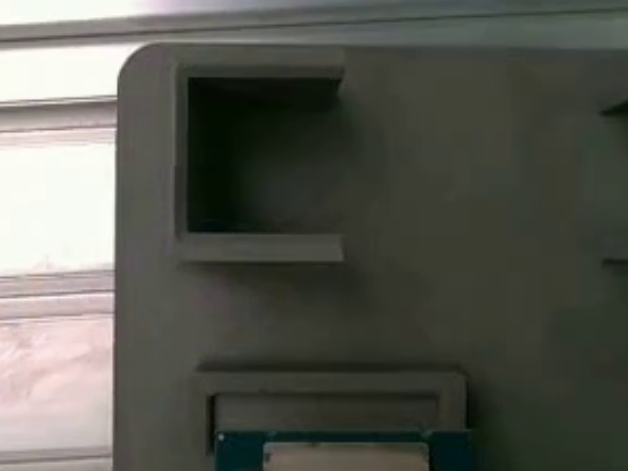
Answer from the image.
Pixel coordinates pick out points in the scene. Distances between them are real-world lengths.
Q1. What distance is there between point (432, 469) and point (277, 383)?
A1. roughly 4.1 centimeters

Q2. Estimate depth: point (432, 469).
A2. roughly 15.7 centimeters

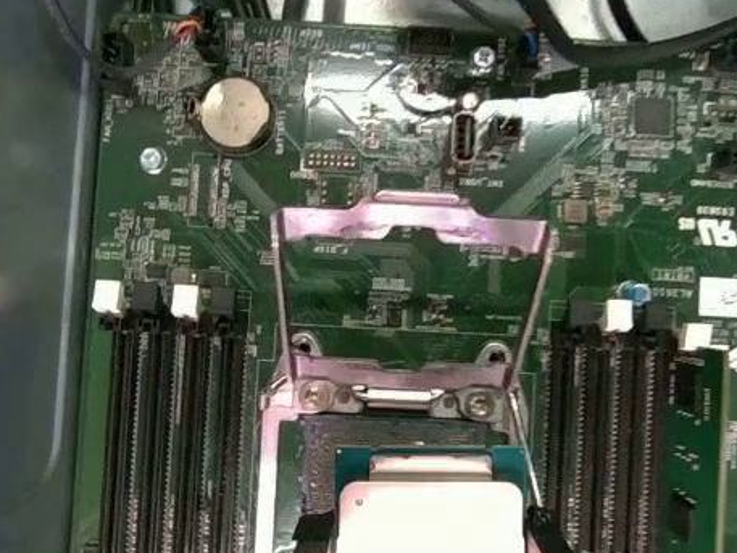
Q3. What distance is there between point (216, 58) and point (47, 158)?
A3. roughly 5.4 centimeters

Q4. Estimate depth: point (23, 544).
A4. roughly 16.4 centimeters

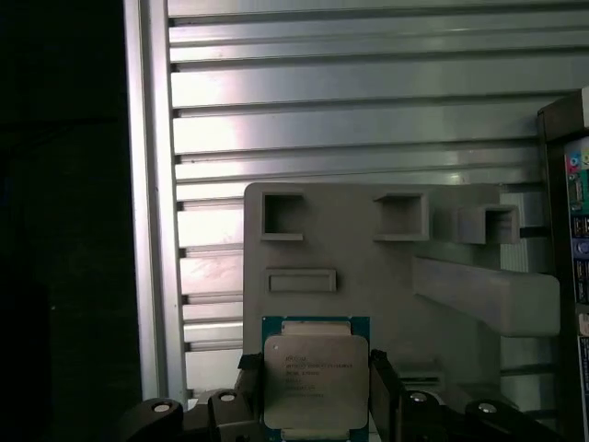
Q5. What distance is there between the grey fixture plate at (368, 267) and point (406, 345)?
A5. roughly 7.3 centimeters

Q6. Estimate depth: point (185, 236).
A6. roughly 31.0 centimeters

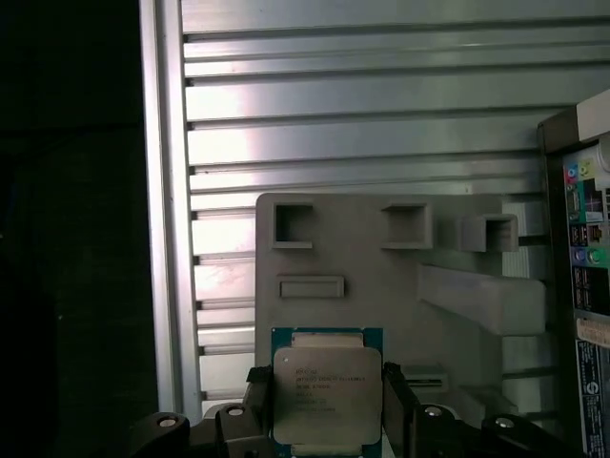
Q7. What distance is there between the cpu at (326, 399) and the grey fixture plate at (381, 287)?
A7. roughly 19.3 centimeters

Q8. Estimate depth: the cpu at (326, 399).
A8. roughly 14.7 centimeters

